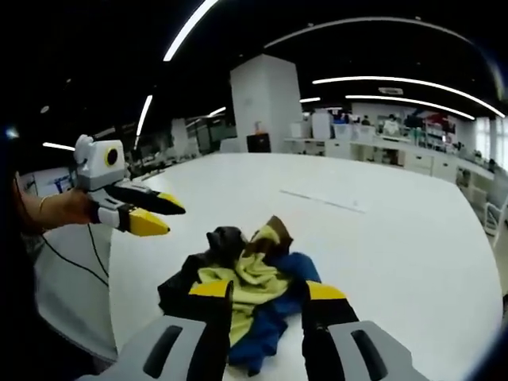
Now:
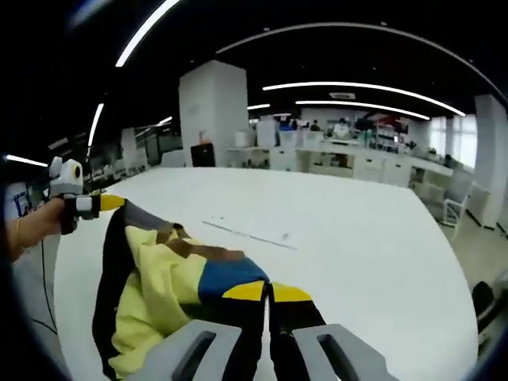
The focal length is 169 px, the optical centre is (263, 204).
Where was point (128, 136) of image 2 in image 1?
[178, 126]
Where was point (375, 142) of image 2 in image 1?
[424, 141]
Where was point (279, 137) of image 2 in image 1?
[334, 130]
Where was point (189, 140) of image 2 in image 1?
[244, 130]
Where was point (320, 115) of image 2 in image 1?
[370, 110]
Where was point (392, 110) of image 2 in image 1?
[439, 108]
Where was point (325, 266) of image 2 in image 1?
[388, 227]
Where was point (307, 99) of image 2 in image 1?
[357, 94]
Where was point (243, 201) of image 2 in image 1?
[313, 179]
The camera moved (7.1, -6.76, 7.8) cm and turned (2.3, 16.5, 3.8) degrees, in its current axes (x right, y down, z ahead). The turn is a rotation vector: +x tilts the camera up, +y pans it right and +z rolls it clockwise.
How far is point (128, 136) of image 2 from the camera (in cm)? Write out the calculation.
In image 1: (178, 126)
Lens distortion: too large to triangulate
Depth by eye ≈ 363.6 cm
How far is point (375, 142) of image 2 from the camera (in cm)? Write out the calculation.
In image 1: (424, 141)
Lens distortion: too large to triangulate
Depth by eye ≈ 408.0 cm
